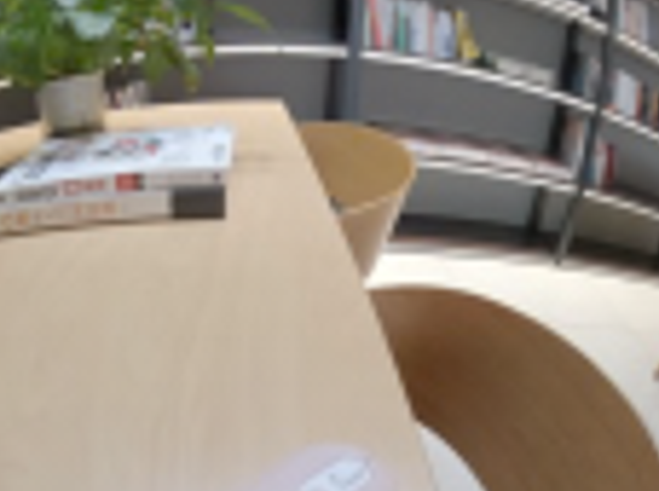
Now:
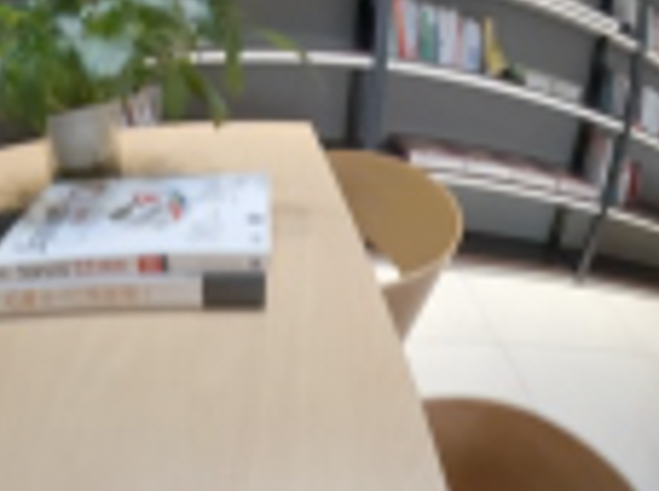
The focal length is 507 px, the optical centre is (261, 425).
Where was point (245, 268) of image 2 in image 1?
[207, 181]
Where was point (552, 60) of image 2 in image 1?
[524, 47]
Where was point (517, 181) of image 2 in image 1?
[492, 164]
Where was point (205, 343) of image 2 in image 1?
[171, 241]
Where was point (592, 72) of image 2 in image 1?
[565, 58]
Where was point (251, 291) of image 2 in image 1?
[213, 205]
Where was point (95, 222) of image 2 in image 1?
[81, 159]
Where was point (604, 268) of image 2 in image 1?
[584, 251]
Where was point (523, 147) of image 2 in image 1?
[499, 133]
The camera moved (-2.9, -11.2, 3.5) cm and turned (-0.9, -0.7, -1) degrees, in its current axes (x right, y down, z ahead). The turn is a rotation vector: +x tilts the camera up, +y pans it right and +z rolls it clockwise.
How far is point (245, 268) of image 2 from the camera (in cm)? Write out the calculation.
Same point in image 1: (207, 181)
Lens distortion: too large to triangulate
Depth ≈ 41.8 cm
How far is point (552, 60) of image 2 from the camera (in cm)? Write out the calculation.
Same point in image 1: (524, 47)
Lens distortion: too large to triangulate
Depth ≈ 141.3 cm
